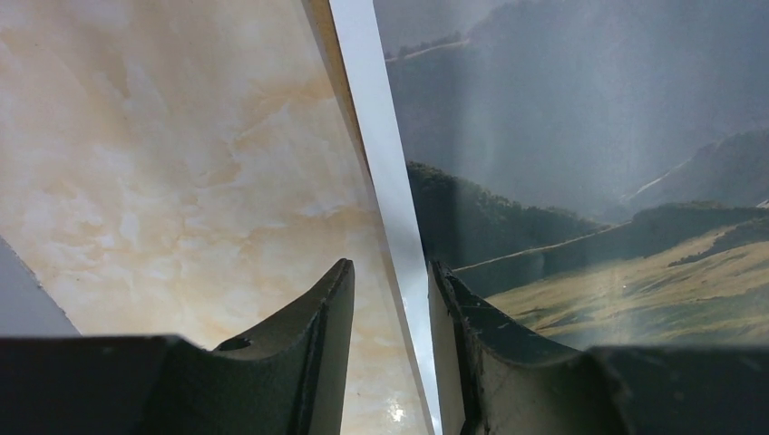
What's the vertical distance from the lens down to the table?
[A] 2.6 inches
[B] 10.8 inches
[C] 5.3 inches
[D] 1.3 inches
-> [C] 5.3 inches
